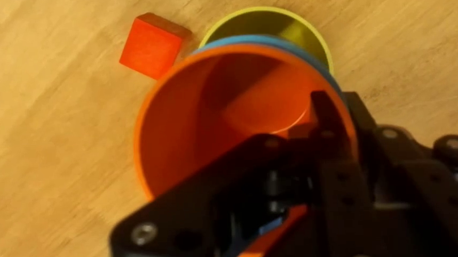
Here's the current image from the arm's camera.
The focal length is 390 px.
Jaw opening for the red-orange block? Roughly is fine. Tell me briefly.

For the red-orange block, the width is 0.04 m.

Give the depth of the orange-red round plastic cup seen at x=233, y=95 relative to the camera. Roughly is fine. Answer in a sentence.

Seen from the camera, the orange-red round plastic cup seen at x=233, y=95 lies at a depth of 0.22 m.

